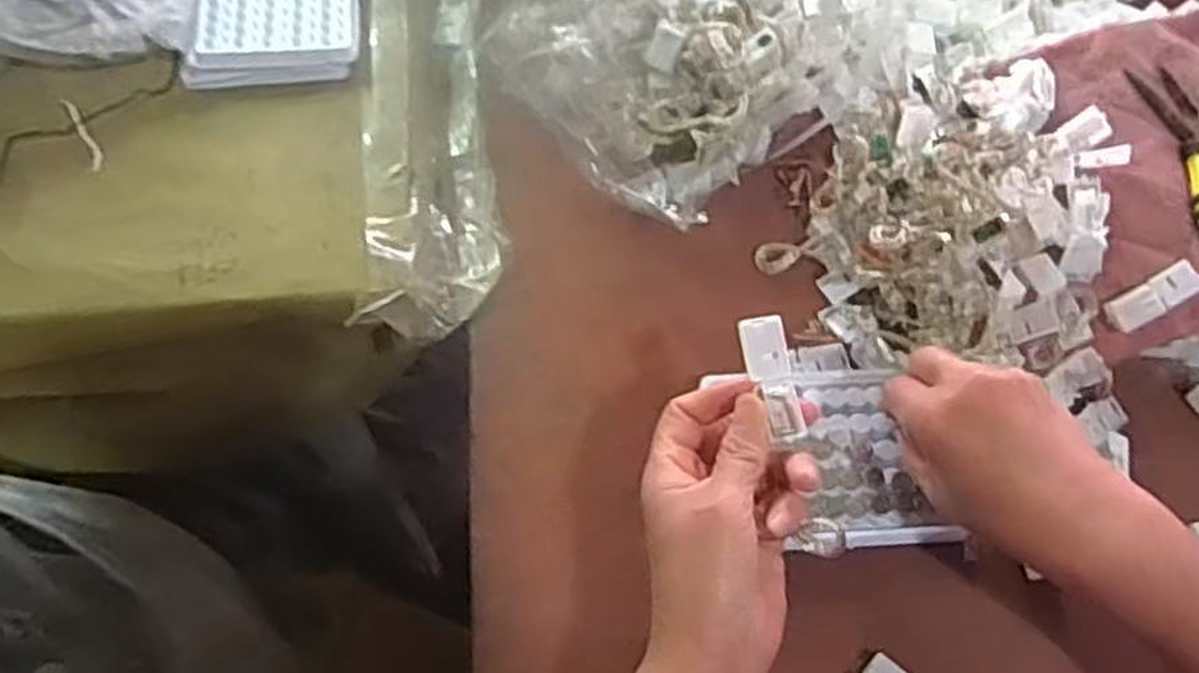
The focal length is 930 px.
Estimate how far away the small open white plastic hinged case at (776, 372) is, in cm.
40.8
